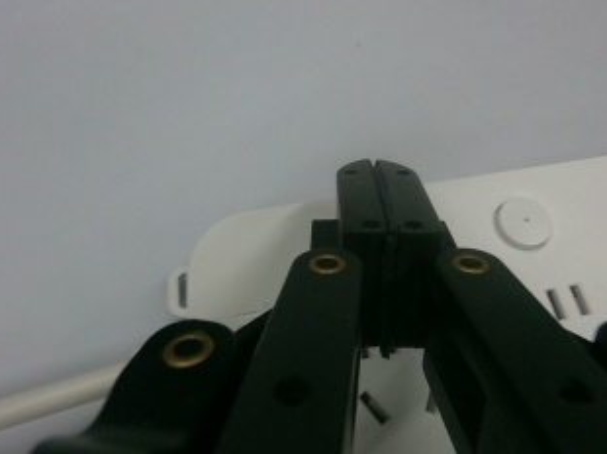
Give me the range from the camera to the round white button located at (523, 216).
4.6 in
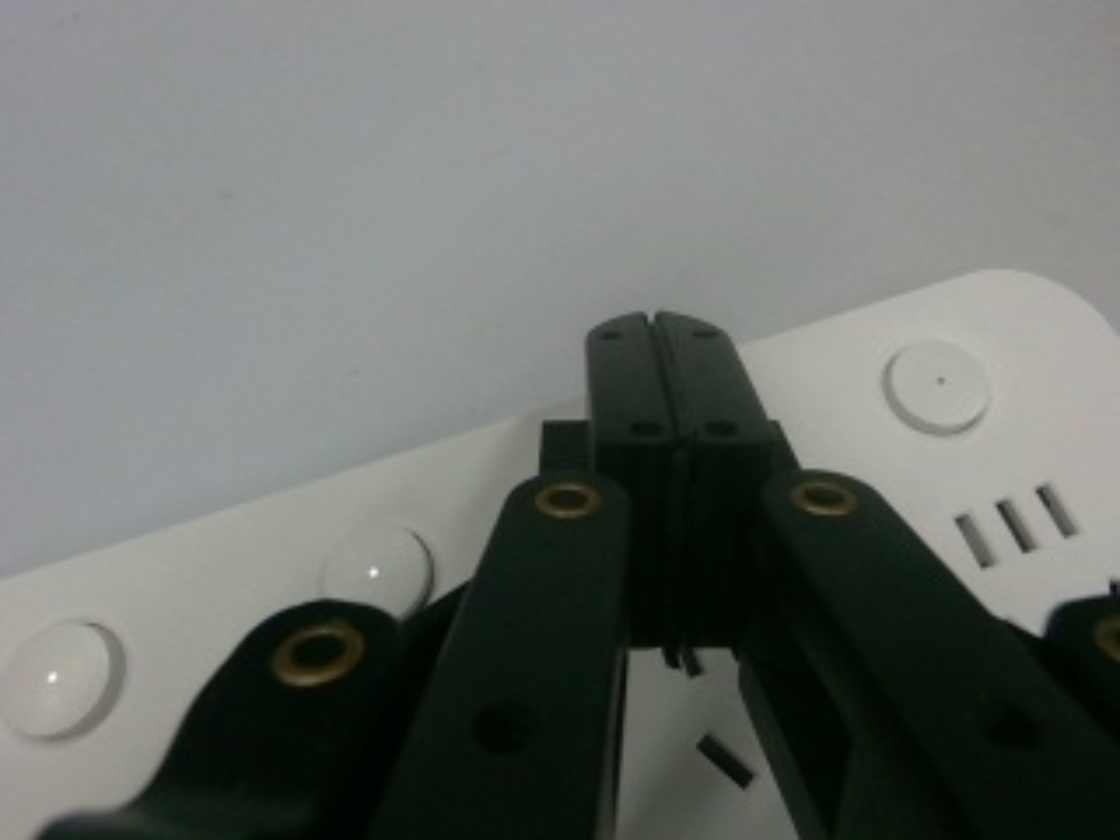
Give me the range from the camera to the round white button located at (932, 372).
4.5 in
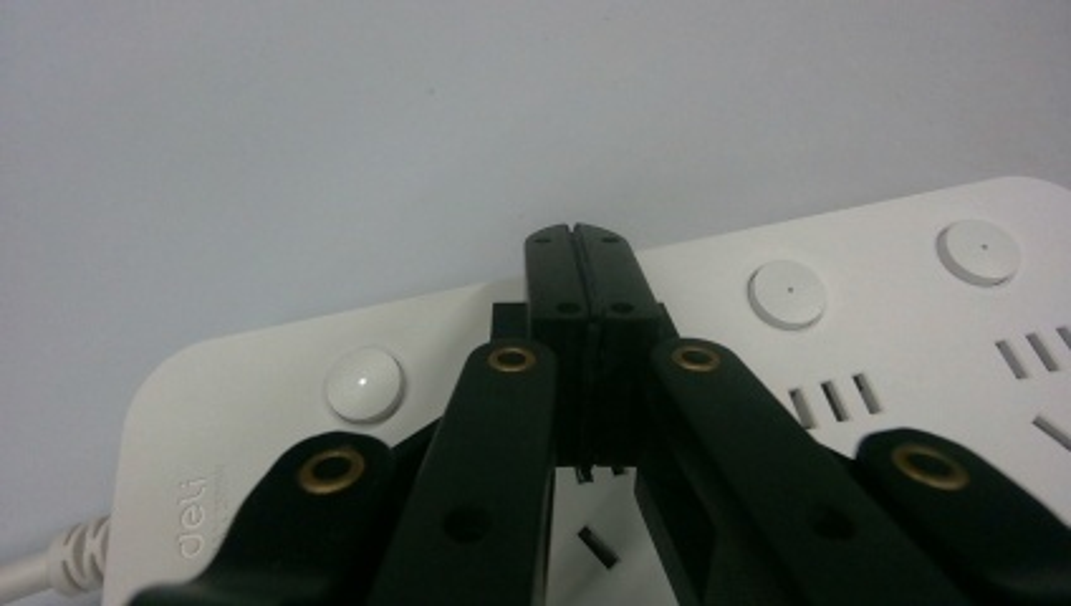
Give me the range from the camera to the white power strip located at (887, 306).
4.4 in
